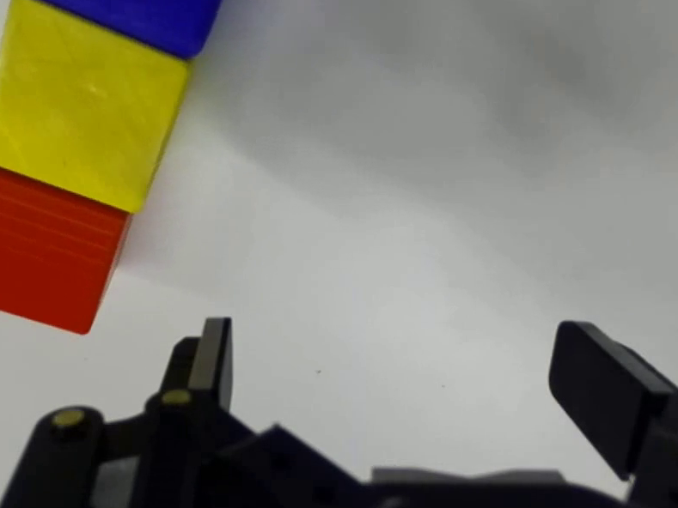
The estimated depth of the yellow block at <86, 99> from the camera is 161 mm.
The estimated depth of point <623, 295> from the camera is 282 mm.
The estimated depth of point <276, 452> from the camera is 92 mm.
The estimated depth of point <675, 467> from the camera is 95 mm.
The estimated depth of point <309, 94> from the camera is 220 mm.
The estimated depth of point <611, 432> from the camera is 139 mm.
When point <611, 306> and point <94, 299> are compared by distance to the camera, the closer is point <94, 299>.
